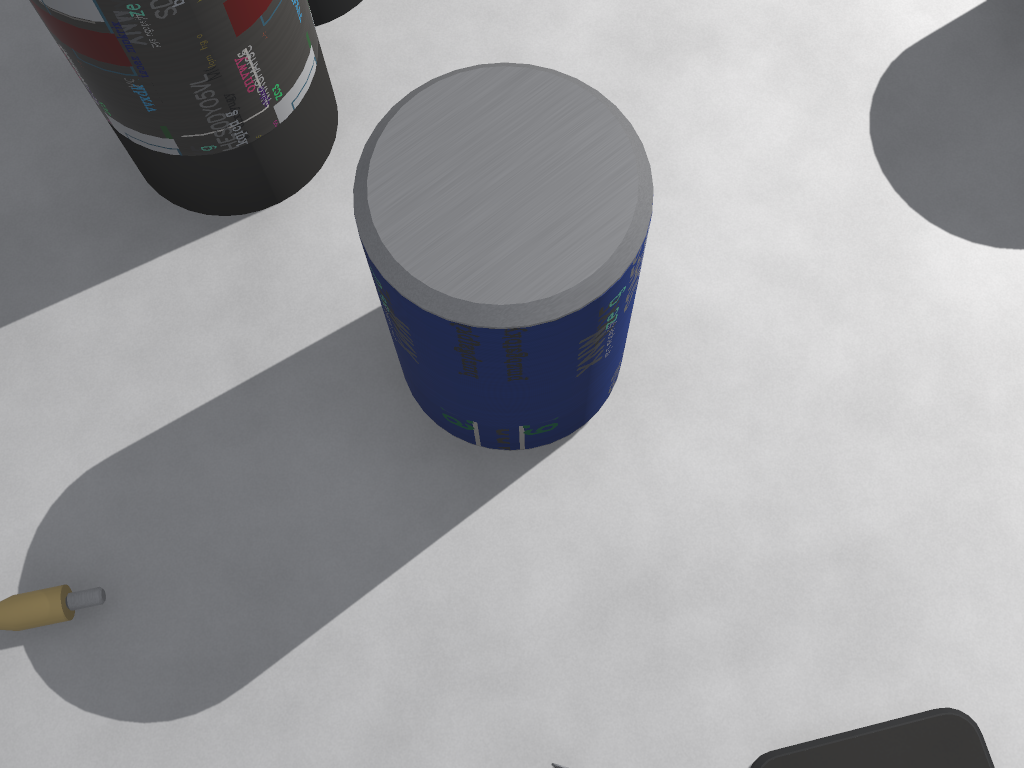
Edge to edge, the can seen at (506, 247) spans 3 inches.
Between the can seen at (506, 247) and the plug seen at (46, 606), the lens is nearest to the can.
